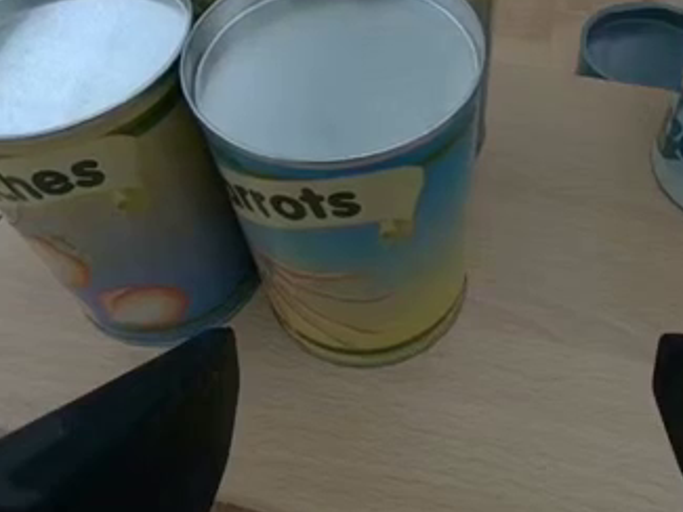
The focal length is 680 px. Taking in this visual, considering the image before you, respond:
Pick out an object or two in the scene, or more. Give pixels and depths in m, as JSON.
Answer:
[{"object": "cans", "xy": [330, 141], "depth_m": 0.140}]

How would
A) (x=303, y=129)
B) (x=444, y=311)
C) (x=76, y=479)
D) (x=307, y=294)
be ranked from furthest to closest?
(x=444, y=311) → (x=307, y=294) → (x=303, y=129) → (x=76, y=479)

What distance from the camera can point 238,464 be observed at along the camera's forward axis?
0.681 feet

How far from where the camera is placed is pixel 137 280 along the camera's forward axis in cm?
19.7

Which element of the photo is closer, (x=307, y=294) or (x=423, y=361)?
(x=307, y=294)

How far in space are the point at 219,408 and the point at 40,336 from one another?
0.541 feet

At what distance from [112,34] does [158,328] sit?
0.093m

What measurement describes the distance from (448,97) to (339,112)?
0.024 m

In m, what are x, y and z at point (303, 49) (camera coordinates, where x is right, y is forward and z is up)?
(-0.008, 0.159, 0.048)

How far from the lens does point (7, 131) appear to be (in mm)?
151

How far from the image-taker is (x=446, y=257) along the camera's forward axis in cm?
18.2

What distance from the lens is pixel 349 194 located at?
0.144m

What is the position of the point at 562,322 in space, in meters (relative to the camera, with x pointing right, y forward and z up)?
(0.073, 0.221, -0.022)

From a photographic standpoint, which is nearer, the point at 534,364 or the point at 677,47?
the point at 534,364

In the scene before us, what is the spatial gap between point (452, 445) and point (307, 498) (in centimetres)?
4.5

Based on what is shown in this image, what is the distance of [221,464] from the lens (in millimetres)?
101

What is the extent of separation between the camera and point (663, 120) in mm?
264

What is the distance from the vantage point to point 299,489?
201mm
